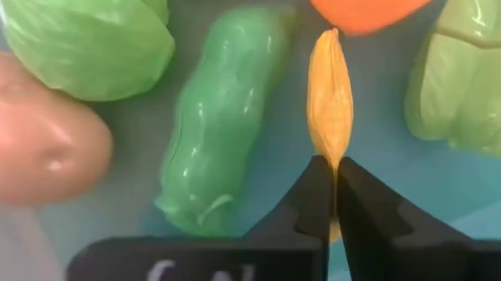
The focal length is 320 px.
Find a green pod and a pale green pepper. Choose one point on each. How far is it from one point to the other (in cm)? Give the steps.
Green pod: pixel (221, 114), depth ~ 10.1 cm
Pale green pepper: pixel (489, 55), depth ~ 10.5 cm
Difference across the image ~ 9.0 cm
Depth difference = 10.5 - 10.1 = 0.4 cm
Total distance = sqrt(difference across the image**2 + depth difference**2) = sqrt(9.0**2 + 0.4**2) = 9.0 cm
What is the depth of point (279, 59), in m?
0.110
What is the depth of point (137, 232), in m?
0.127
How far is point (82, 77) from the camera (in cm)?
9.2
